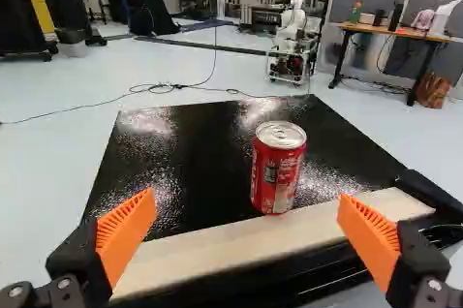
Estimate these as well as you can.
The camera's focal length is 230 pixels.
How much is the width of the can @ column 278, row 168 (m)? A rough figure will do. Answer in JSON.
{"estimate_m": 0.06}
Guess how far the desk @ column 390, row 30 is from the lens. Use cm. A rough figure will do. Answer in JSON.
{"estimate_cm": 247}
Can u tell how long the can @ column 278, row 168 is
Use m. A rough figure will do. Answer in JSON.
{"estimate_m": 0.11}
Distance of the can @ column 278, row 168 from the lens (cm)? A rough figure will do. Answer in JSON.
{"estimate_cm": 24}
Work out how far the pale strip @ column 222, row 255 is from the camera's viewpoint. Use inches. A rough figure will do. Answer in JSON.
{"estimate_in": 10}
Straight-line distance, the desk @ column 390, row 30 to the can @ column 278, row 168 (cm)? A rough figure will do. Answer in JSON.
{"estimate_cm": 296}
